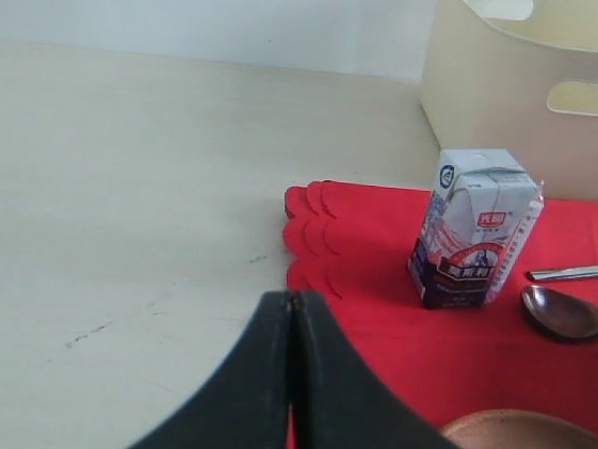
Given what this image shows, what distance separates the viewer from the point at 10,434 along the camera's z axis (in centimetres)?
27.5

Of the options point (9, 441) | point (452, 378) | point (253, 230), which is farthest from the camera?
point (253, 230)

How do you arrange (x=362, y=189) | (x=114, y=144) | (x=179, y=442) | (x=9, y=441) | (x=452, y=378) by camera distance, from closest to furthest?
(x=179, y=442) → (x=9, y=441) → (x=452, y=378) → (x=362, y=189) → (x=114, y=144)

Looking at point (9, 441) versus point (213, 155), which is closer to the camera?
point (9, 441)

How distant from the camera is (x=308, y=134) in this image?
1.776 feet

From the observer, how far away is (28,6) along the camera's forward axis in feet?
2.06

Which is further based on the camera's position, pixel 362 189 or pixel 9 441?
pixel 362 189

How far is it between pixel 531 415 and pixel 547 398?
0.03 m

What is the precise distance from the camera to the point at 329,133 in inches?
21.55

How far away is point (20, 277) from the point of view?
35.6 centimetres

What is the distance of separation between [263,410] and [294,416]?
0.108 ft

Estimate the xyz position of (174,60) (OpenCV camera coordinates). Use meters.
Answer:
(-0.159, -0.209, 0.657)

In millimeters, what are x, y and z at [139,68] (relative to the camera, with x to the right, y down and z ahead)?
(-195, -190, 628)

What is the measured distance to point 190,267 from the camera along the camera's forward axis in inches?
14.89

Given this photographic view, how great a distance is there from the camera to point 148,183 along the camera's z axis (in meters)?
0.45

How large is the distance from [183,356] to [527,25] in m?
0.54

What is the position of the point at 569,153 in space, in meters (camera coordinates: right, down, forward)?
(0.222, -0.059, 0.435)

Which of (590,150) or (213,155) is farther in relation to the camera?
(213,155)

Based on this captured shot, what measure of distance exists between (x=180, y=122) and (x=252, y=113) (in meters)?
0.08

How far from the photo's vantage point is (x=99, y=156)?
18.72 inches

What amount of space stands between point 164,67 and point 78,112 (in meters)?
0.14

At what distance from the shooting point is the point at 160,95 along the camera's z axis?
57.9 centimetres

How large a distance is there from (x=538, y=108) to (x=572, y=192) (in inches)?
3.97
